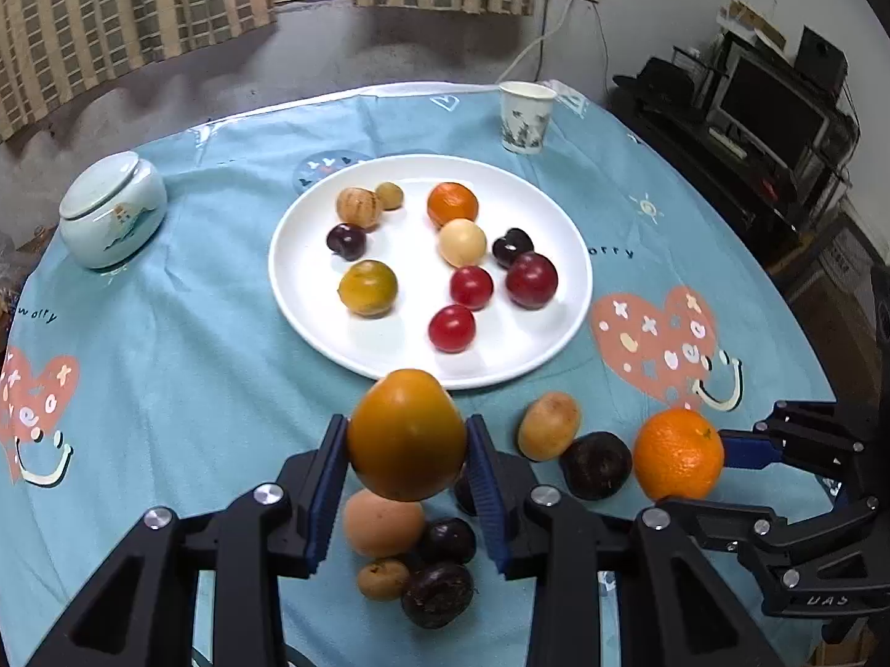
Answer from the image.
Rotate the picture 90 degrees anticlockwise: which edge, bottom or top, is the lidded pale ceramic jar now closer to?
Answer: bottom
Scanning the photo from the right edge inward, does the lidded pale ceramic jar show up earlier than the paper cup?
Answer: no
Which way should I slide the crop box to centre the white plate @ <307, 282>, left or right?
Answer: left
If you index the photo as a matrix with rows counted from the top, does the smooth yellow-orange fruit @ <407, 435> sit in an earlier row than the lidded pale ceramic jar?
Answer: no
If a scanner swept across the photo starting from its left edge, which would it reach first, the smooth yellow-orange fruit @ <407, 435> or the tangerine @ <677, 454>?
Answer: the smooth yellow-orange fruit
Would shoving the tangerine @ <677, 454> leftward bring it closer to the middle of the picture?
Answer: yes
